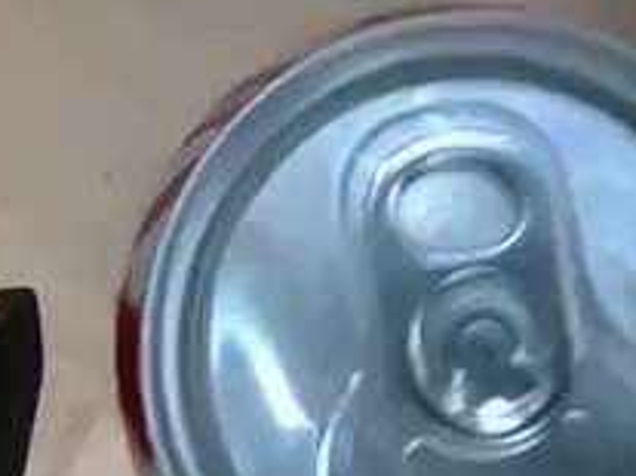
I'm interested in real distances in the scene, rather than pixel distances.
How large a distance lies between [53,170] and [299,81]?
0.450 ft

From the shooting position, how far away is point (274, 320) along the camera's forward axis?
0.264ft

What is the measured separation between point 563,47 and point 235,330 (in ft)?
0.114

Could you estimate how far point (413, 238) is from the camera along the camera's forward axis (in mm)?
80

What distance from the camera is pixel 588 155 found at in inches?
3.17

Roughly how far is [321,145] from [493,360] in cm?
2.2

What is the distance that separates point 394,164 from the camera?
80 mm

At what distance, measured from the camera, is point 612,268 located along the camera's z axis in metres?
0.081

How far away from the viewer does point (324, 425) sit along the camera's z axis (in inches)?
3.17

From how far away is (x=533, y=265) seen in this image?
80mm

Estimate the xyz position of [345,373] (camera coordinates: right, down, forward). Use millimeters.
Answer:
(2, 11, 81)

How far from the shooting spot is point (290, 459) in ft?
0.264

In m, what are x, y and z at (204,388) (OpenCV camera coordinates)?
(-0.009, 0.012, 0.080)

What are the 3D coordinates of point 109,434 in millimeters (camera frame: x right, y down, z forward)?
(-71, 66, 344)

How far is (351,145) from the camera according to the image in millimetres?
79

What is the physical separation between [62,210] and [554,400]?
0.472 feet
